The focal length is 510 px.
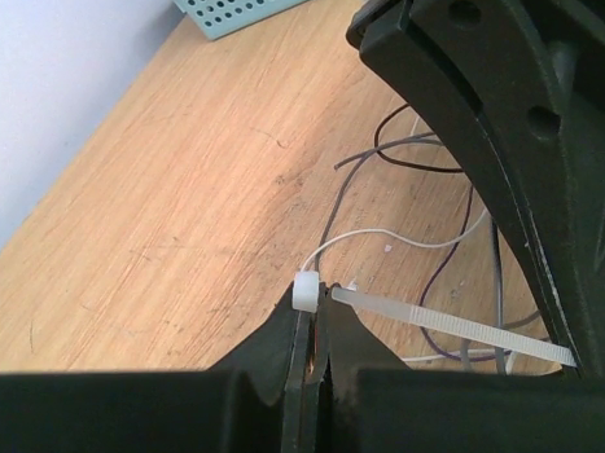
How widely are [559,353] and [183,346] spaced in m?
0.260

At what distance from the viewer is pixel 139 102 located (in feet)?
2.028

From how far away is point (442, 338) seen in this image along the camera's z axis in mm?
257

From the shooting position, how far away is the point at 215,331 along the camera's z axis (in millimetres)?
337

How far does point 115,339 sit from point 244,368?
0.334 meters

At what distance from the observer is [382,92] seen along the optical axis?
40.1cm

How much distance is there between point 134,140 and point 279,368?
1.739ft

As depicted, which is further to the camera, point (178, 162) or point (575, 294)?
point (178, 162)

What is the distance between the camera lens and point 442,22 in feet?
0.390

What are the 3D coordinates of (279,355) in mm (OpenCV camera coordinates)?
(-4, 23, 88)

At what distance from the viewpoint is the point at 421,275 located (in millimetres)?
285

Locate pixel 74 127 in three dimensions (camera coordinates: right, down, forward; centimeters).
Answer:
(-29.6, -12.9, 66.4)

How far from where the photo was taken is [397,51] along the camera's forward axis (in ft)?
0.445

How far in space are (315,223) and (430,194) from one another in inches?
3.22

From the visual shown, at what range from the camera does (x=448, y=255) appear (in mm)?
284

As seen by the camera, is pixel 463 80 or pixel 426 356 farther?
pixel 426 356

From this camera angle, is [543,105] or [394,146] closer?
[543,105]

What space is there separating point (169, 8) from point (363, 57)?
69.5 cm

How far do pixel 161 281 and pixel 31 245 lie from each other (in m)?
0.229

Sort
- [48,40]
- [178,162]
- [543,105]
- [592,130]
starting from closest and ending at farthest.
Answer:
[543,105]
[592,130]
[178,162]
[48,40]

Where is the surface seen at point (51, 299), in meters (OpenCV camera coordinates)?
(-0.228, 0.066, 0.461)

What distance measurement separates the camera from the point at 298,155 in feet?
1.335

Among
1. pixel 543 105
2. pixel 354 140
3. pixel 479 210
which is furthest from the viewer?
pixel 354 140
